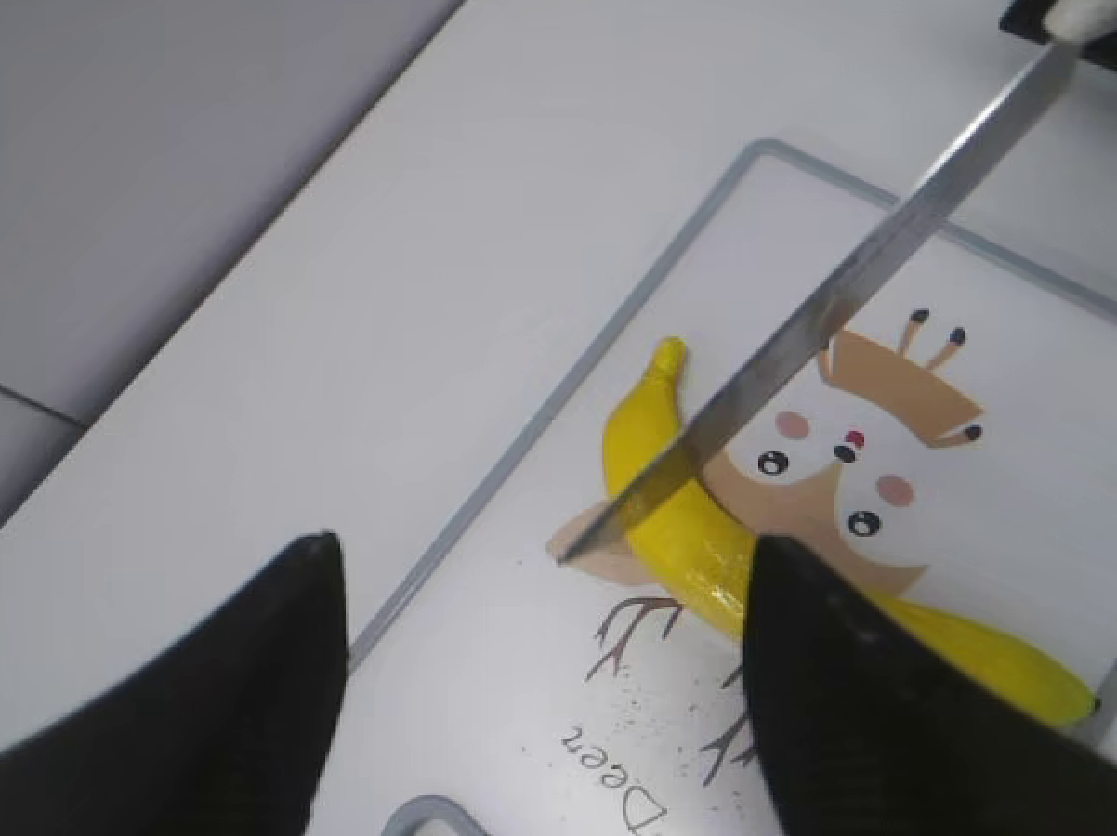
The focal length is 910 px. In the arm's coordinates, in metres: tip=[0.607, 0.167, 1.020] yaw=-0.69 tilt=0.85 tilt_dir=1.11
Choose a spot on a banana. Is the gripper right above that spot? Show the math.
Banana: pixel (690, 543)
Spot straight below the gripper: (697, 742)
Offset right in the picture ≈ 0.006 m
Offset up in the picture ≈ 0.062 m
Picture right, in the arm's axes = (cos(yaw), sin(yaw)) = (cos(-0.69), sin(-0.69)) = (0.771, -0.637)
Picture up, in the arm's axes = (-sin(yaw), cos(yaw)) = (0.637, 0.771)
Move = offset right × picture right + offset up × picture up = 0.006 × (0.771, -0.637) + 0.062 × (0.637, 0.771) = (0.044, 0.044) m
New position = tip + move = (0.607, 0.167) + (0.044, 0.044) = (0.651, 0.211) m
Distance to move = √(0.044² + 0.044²) = 0.062 m
Lined up (within 0.02 m)? 0.062 ≥ 0.02, so no
